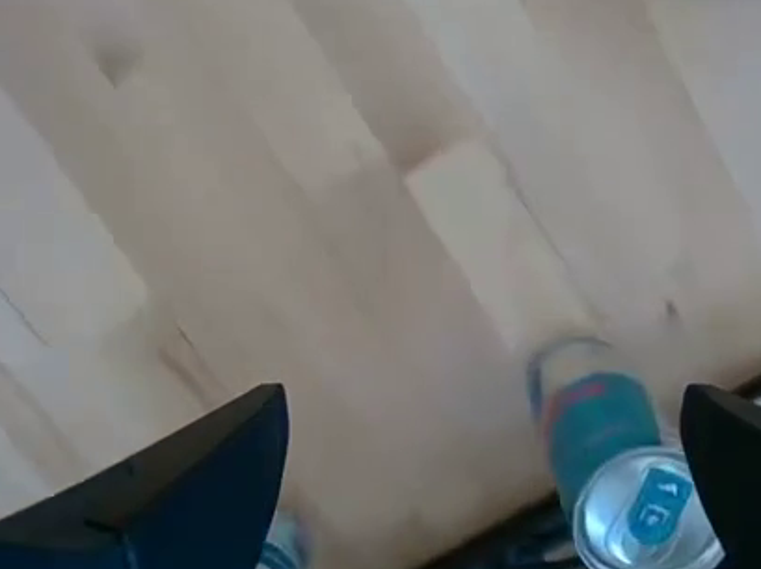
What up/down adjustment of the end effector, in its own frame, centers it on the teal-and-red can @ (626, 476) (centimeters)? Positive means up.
-6.1
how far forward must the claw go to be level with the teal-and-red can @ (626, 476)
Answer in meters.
0.066
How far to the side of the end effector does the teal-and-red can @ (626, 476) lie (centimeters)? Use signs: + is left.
-4.8
